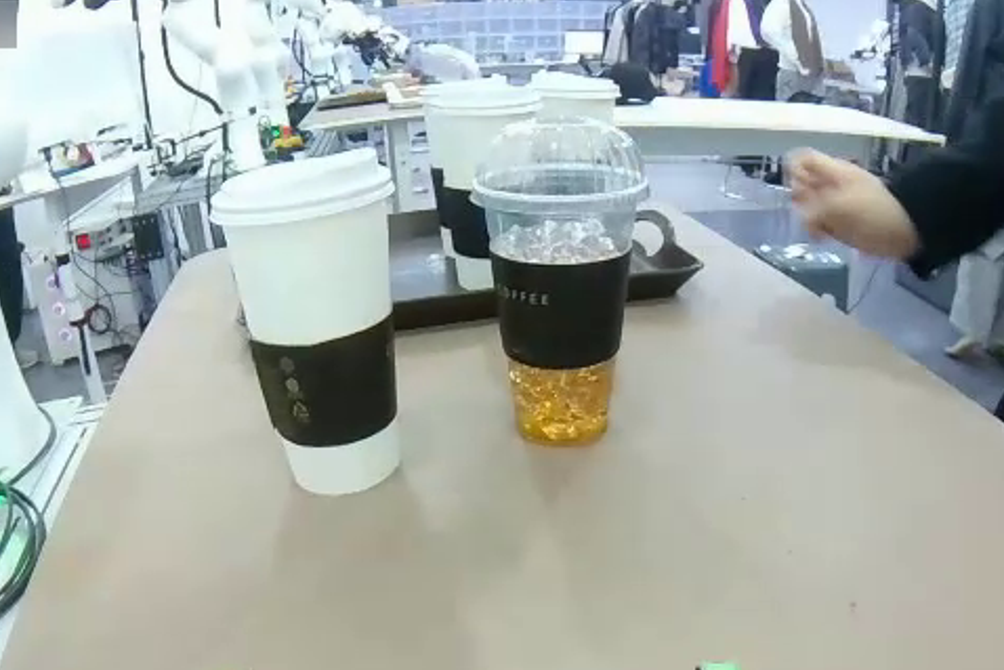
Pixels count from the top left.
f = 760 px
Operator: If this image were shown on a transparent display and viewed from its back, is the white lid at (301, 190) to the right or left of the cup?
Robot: right
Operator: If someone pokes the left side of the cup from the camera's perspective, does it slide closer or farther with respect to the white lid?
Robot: farther
